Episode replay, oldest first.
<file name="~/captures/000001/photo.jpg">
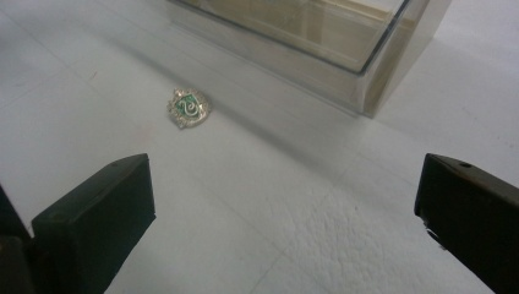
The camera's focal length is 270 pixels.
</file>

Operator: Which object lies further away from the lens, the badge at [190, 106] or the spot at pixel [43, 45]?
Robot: the spot at pixel [43, 45]
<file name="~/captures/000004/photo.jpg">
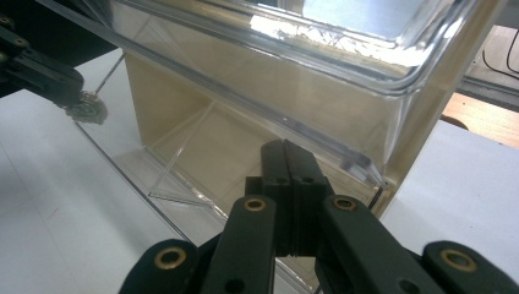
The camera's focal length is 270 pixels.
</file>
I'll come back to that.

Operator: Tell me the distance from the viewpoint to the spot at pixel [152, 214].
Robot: 10.5 inches
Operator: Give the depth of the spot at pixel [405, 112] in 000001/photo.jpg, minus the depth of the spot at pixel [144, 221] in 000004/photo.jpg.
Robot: -1.8 inches
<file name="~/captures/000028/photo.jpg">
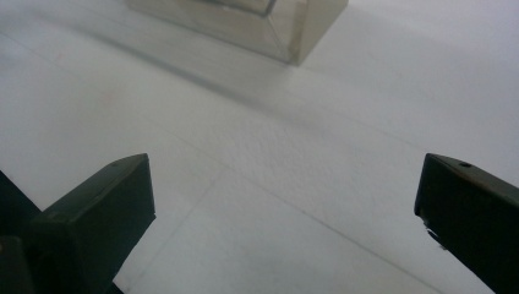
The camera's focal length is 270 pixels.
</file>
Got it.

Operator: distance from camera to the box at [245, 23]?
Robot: 9.7 inches
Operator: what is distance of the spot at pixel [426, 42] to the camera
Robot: 10.6 inches
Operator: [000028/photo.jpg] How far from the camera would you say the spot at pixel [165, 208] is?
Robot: 7.8 inches
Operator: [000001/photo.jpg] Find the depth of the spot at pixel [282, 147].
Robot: 8.2 inches
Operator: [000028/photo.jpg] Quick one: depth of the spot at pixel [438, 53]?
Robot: 10.2 inches
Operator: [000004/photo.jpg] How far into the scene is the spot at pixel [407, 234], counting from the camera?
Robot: 9.2 inches
